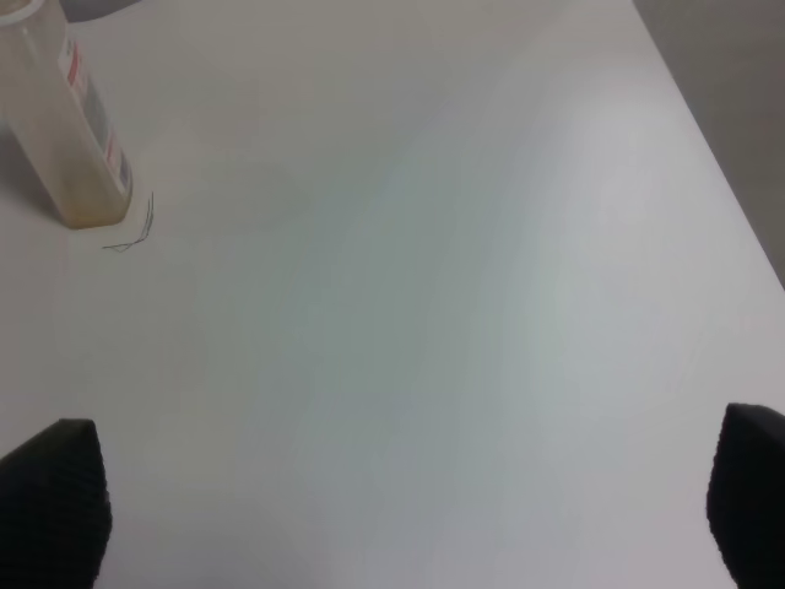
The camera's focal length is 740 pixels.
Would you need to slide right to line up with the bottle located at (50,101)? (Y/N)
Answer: N
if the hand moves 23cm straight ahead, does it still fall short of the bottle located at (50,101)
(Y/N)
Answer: Y
